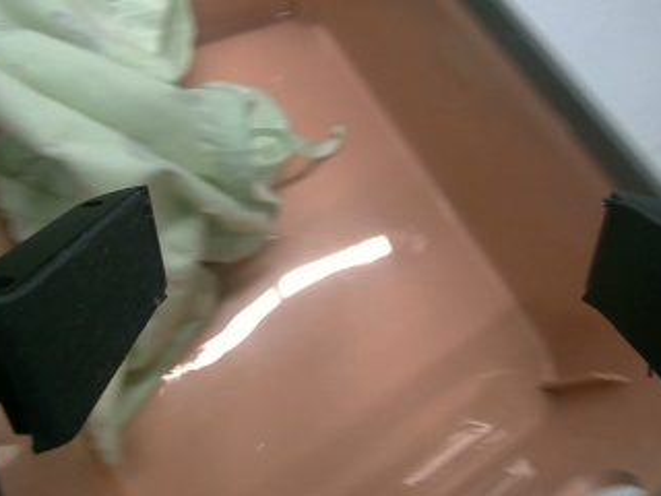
Tell me the distance from the viewpoint to the cloth at (124, 114). No need to be exact. Spell it out.
One hundred thirty-four millimetres.
Tell me the distance from the viewpoint to point (480, 94). No need to be exact. Spell it out.
One hundred seventy-seven millimetres.
Tell me the distance from the viewpoint to point (569, 286). No need to be exact. Spell it out.
One hundred seventy-four millimetres.
Tell me the distance from the viewpoint to point (176, 21). No need to be exact. Spell it out.
One hundred ninety millimetres.
Tell me the distance from the viewpoint to point (459, 313). No need to be exact. Spell it out.
One hundred ninety-seven millimetres.
Tell me the distance from the viewpoint to point (267, 346). No need to be exact. Spell it out.
One hundred seventy-nine millimetres.
Depth check: which is nearer the camera, point (114, 182) or point (602, 87)?
Point (114, 182).
